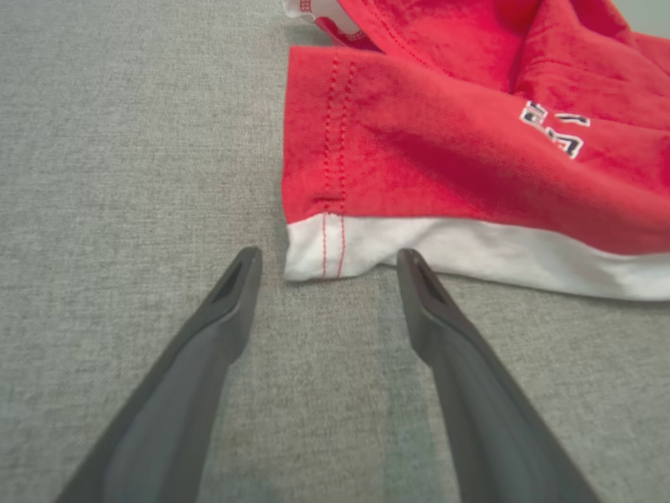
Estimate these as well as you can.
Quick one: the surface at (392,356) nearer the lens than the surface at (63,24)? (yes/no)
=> Yes
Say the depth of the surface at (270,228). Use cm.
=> The estimated depth of the surface at (270,228) from the camera is 11 cm.
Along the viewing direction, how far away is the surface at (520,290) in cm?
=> The distance from the camera to the surface at (520,290) comes out to 12 cm.
